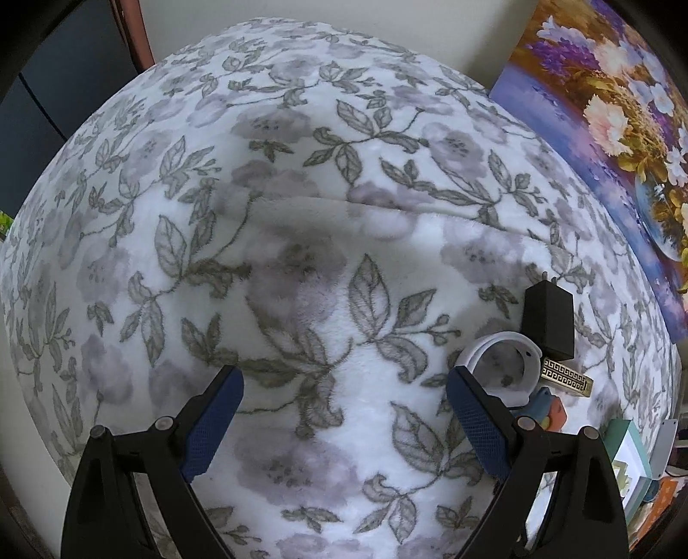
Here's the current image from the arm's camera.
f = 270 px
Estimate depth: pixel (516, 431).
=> about 6 cm
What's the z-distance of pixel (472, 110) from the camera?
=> about 22 cm
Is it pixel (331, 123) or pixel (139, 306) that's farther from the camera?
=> pixel (331, 123)
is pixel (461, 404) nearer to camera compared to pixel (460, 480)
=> yes
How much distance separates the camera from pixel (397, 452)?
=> about 13 cm
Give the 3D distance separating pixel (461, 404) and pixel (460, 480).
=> about 9 cm
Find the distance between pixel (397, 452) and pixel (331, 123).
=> about 25 cm
